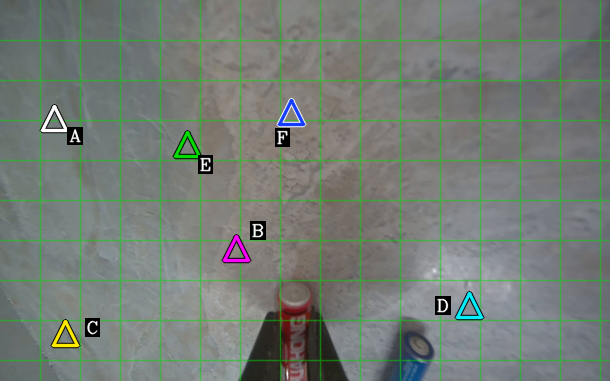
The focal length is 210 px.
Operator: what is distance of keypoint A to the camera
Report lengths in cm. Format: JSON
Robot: {"answer_cm": 8.8}
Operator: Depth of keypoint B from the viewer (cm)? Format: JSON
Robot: {"answer_cm": 8.9}
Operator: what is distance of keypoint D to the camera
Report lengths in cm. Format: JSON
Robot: {"answer_cm": 7.2}
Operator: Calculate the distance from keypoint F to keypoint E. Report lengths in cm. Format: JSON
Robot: {"answer_cm": 4.0}
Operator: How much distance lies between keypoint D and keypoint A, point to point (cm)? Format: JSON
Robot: {"answer_cm": 17.2}
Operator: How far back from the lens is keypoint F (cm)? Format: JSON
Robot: {"answer_cm": 6.4}
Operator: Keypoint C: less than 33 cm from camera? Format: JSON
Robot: {"answer": true}
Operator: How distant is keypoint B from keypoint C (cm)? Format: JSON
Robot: {"answer_cm": 19.9}
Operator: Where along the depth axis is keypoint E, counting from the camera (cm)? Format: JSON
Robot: {"answer_cm": 7.7}
